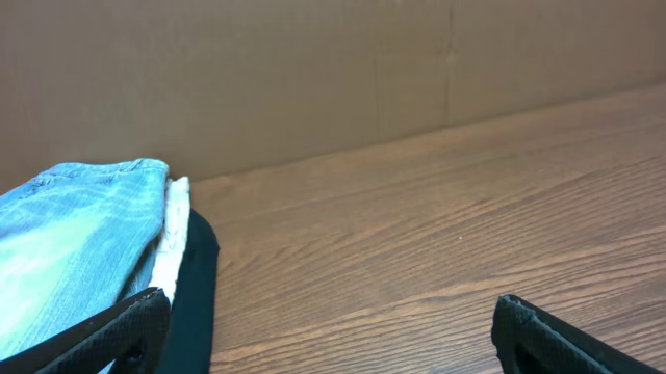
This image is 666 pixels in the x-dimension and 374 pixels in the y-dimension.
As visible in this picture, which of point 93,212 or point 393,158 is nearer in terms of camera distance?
point 93,212

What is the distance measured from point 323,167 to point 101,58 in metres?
0.359

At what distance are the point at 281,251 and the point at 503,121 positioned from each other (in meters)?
0.511

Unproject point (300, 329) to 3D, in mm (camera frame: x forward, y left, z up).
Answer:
(297, 31, -125)

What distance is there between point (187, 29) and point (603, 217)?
583mm

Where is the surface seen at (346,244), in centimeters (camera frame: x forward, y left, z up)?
(39.3, -1.3, -6.6)

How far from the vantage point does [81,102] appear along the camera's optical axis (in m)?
0.494

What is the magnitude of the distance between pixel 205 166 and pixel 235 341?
367mm

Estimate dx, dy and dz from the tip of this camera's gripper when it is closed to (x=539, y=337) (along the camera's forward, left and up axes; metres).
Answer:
(-0.020, -0.047, 0.000)

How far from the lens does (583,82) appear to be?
71.8 centimetres

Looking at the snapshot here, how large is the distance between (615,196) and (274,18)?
51.3cm

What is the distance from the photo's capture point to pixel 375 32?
55.1 cm

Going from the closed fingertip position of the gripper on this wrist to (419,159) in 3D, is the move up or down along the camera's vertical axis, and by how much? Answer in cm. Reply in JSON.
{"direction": "up", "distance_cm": 8.1}

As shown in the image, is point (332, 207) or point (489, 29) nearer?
point (332, 207)

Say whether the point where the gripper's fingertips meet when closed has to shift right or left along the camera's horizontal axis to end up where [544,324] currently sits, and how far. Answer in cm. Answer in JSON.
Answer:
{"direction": "right", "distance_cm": 4.8}

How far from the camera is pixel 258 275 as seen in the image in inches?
14.43

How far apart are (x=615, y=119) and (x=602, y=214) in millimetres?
330

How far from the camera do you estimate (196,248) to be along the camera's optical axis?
40.1cm

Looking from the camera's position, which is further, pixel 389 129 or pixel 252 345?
pixel 389 129

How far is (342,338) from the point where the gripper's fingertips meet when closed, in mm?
211

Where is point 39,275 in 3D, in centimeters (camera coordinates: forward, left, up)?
(30.3, 26.8, -8.0)

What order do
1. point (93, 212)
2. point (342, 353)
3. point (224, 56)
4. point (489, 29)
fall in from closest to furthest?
point (342, 353) → point (93, 212) → point (224, 56) → point (489, 29)

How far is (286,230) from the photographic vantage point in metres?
0.434

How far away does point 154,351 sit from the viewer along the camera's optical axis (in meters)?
0.089

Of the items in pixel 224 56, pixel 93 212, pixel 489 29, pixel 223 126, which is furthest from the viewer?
pixel 489 29

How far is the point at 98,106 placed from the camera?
0.501 meters

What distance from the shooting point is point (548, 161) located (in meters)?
0.497
